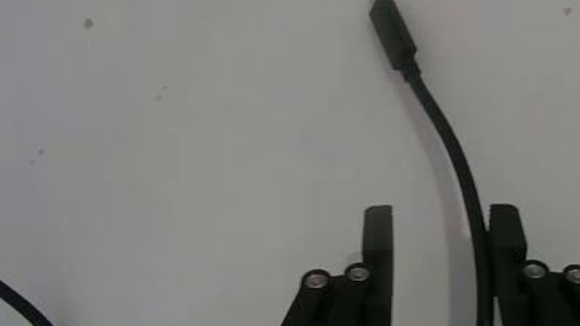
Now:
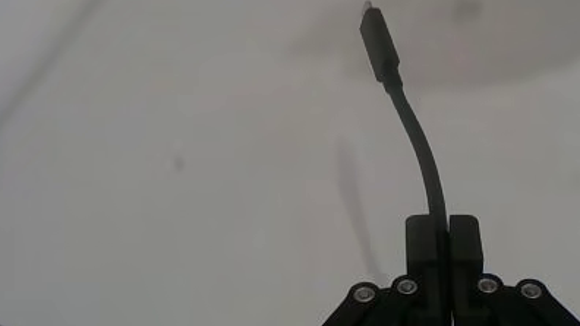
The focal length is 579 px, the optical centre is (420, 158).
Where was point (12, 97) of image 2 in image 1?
out of view
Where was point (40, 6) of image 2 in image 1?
out of view
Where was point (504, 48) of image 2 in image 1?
out of view
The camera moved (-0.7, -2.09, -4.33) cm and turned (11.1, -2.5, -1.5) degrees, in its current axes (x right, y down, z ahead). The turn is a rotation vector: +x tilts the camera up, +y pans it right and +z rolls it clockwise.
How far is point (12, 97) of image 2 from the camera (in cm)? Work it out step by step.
Match in image 1: out of view, so can't triangulate
Depth ≈ 40.9 cm
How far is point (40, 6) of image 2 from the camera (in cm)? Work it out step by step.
Match in image 1: out of view, so can't triangulate
Depth ≈ 41.5 cm
